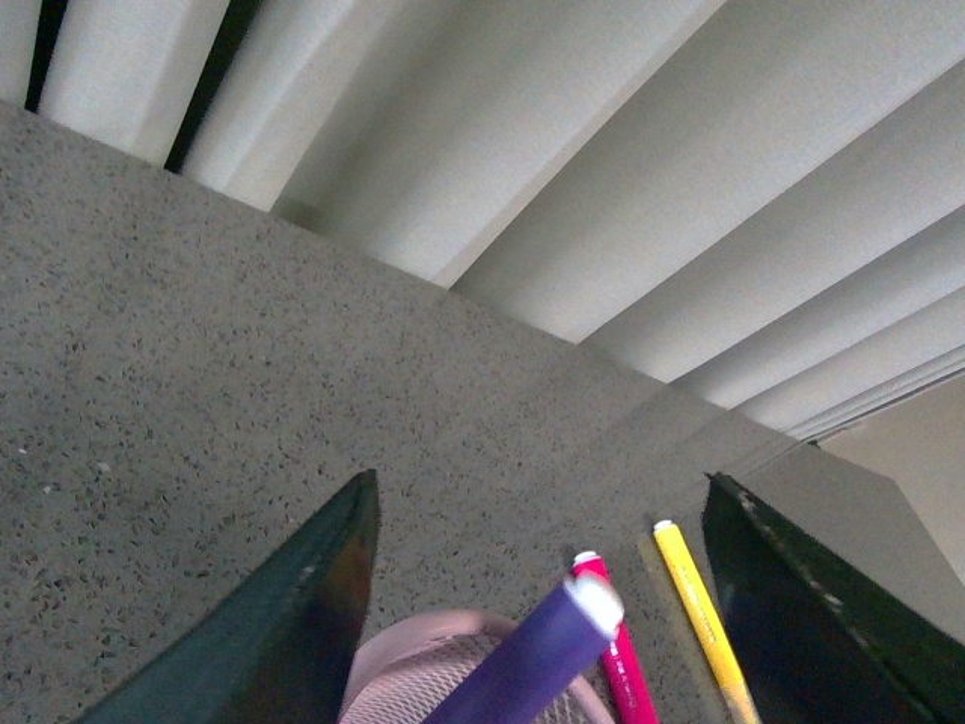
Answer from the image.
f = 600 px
From where the picture was taken, the pink pen @ x=621, y=664 is about 29.3cm away.
In its own frame, the gripper should go toward the pink pen @ x=621, y=664 by 6.0cm to the right and 20.2cm down.
